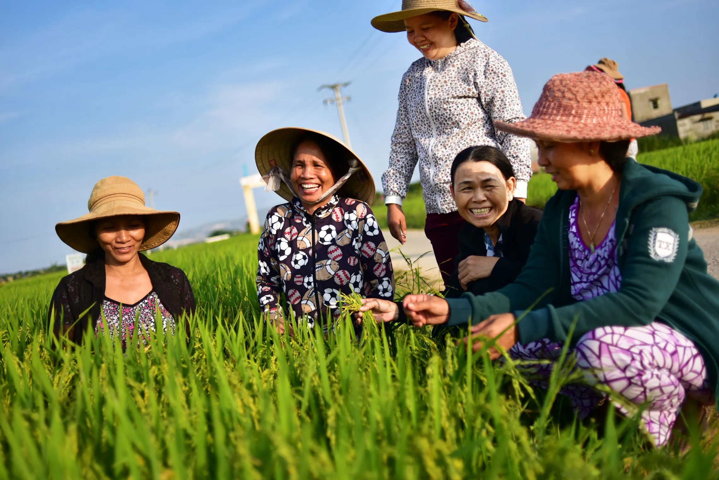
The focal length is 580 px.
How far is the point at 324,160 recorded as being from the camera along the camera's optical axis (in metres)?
2.75

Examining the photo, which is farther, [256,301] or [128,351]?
[256,301]

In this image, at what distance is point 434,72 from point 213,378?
72.2 inches

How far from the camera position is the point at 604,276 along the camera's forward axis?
1851mm

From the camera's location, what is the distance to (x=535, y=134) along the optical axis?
5.51 feet

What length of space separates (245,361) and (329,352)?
0.40 metres

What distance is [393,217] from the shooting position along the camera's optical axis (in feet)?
9.45

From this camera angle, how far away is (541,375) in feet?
6.04

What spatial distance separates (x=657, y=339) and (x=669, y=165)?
692 centimetres

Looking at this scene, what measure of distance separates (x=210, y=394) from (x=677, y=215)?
4.33ft

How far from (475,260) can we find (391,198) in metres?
0.77

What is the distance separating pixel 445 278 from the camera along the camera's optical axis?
9.71 ft

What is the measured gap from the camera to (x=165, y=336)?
7.56 feet

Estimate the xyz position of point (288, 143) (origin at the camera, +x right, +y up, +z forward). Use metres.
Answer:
(-0.36, 0.48, 2.93)

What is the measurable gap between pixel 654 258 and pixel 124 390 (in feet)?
4.66

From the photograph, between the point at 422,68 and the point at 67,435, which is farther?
the point at 422,68

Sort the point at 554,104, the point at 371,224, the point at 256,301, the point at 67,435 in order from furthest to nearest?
the point at 256,301
the point at 371,224
the point at 554,104
the point at 67,435

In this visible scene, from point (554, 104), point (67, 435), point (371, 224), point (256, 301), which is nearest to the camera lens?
point (67, 435)

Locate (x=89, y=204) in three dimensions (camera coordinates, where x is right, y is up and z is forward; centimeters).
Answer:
(-132, 17, 285)

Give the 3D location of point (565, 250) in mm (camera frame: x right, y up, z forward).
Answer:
(689, -35, 1953)

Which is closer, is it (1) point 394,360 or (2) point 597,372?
(2) point 597,372

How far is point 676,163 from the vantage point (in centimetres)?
759

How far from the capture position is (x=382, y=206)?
25.1 meters
